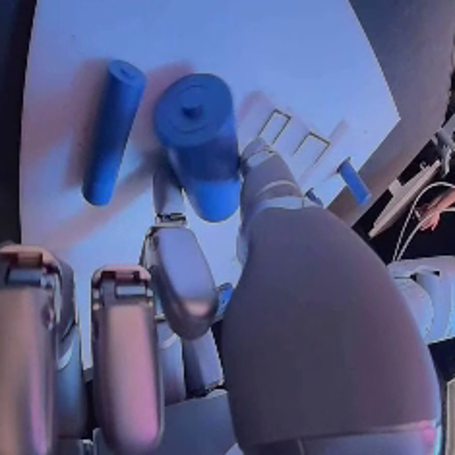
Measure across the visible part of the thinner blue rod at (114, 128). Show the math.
Real span ≈ 5.0 cm
Edges: (97, 206), (129, 62)
Span in pixels = sqrt((129 - 97)^2 + (206 - 62)^2) = 148 px
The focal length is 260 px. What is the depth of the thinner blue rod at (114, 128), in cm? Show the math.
Distance from the camera = focal length * real span / span in pixels = 260 * 5.0 / 148 = 8.8 cm
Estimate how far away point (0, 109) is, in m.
0.069
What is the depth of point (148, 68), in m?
0.092
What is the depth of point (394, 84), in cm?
22.0
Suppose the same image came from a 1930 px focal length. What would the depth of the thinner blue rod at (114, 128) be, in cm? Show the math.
Distance from the camera = focal length * real span / span in pixels = 1930 * 5.0 / 148 = 65.2 cm
